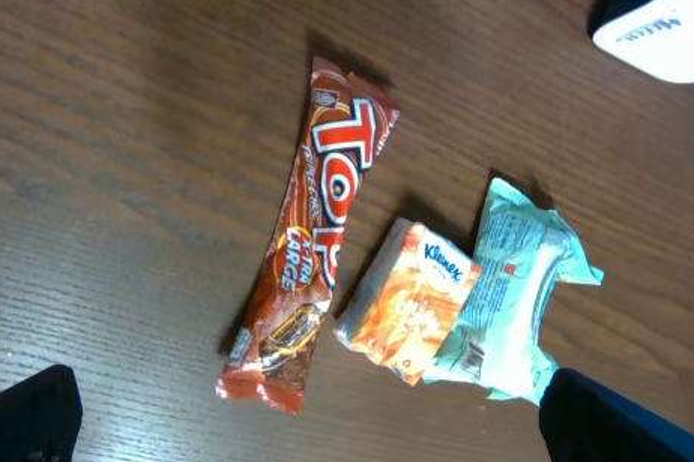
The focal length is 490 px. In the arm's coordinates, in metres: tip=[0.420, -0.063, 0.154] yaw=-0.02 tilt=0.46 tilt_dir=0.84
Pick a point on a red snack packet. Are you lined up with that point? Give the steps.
Red snack packet: pixel (352, 117)
Going straight down, the gripper lands at: (206, 257)
Offset right in the image: about 0.064 m
Offset up in the image: about 0.068 m
Image right, in the arm's axes = (cos(yaw), sin(yaw)) = (cos(-0.02), sin(-0.02)) = (1.000, -0.020)
Image up, in the arm's axes = (-sin(yaw), cos(yaw)) = (0.020, 1.000)
Move = offset right * image right + offset up * image up = 0.064 * (1.000, -0.020) + 0.068 * (0.020, 1.000) = (0.065, 0.067) m
Target = tip + move = (0.420, -0.063) + (0.065, 0.067) = (0.485, 0.004) m
Distance to move = sqrt(0.065^2 + 0.067^2) = 0.093 m
Lined up (within 0.02 m)? 0.093 >= 0.02, so no
